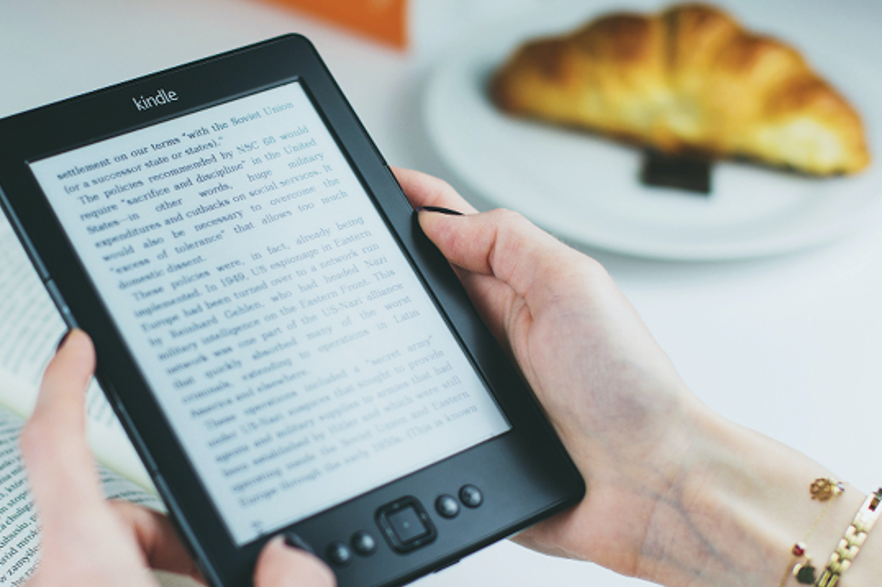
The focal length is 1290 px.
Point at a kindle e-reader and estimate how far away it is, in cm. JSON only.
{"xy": [276, 320], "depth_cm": 33.6}
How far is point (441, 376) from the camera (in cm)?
34.4
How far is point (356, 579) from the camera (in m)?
0.311
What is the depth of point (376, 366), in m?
0.339
